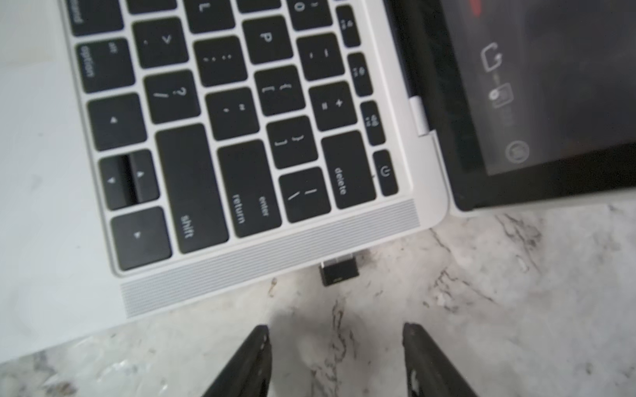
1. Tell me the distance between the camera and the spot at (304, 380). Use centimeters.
10.2
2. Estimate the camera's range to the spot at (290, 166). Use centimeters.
9.8
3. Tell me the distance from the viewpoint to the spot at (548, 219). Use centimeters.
11.7
